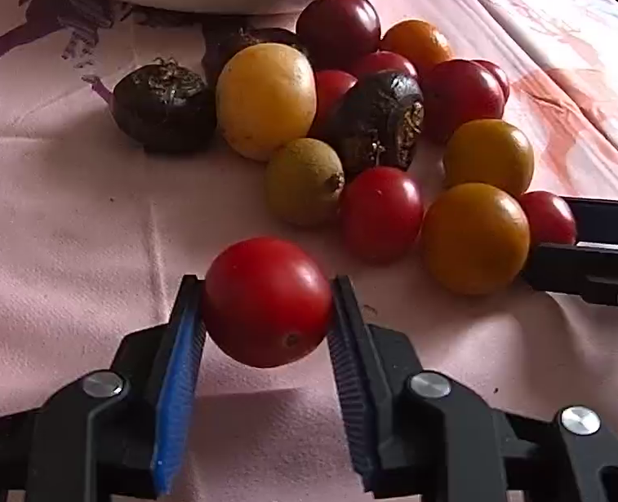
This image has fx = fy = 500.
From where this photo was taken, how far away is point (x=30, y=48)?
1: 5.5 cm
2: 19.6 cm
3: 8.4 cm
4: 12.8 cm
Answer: 2: 19.6 cm
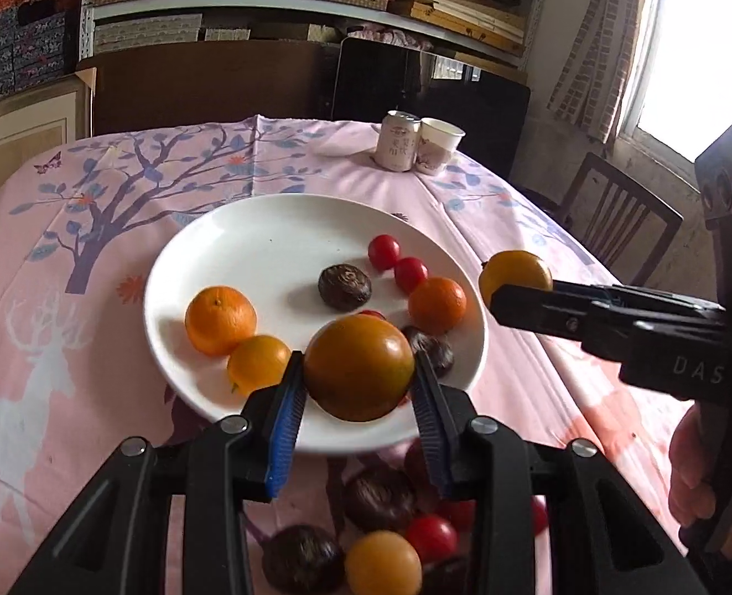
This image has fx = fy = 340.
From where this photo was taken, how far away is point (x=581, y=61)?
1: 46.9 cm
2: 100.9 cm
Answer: 2: 100.9 cm
